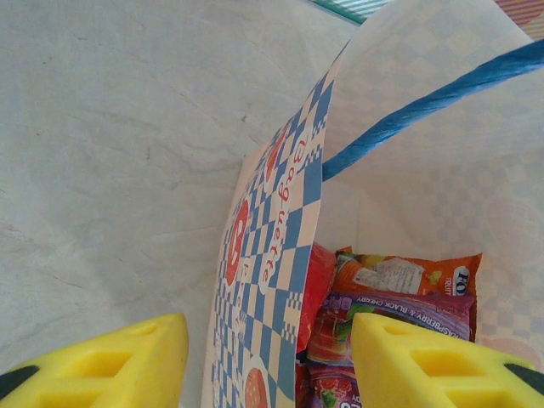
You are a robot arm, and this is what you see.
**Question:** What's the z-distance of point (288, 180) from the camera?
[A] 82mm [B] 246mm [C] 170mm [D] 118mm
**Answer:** [D]

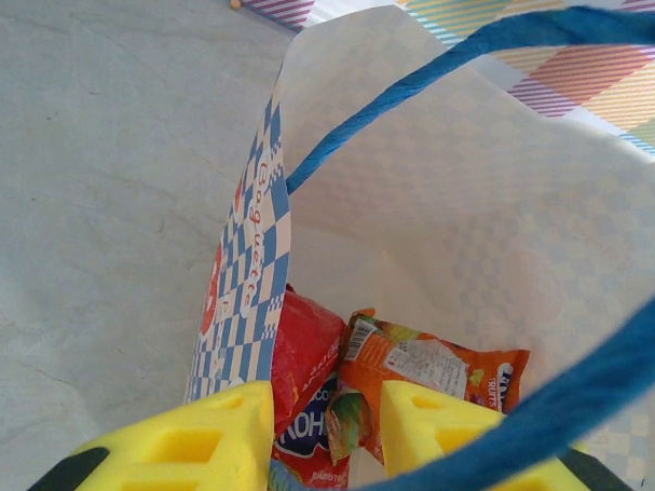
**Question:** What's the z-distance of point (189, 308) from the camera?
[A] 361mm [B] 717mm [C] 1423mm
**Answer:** [A]

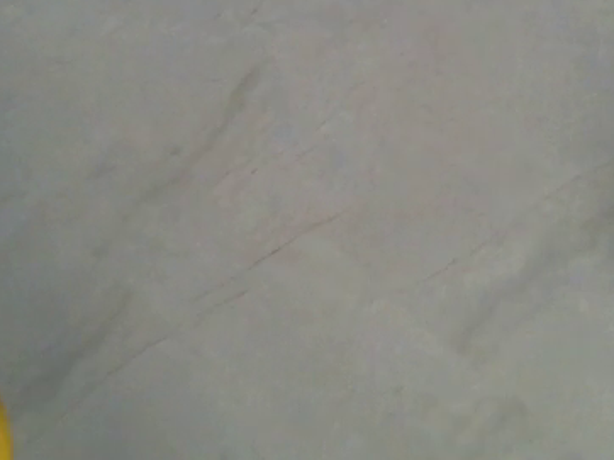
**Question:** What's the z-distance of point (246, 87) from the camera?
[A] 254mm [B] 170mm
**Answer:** [A]

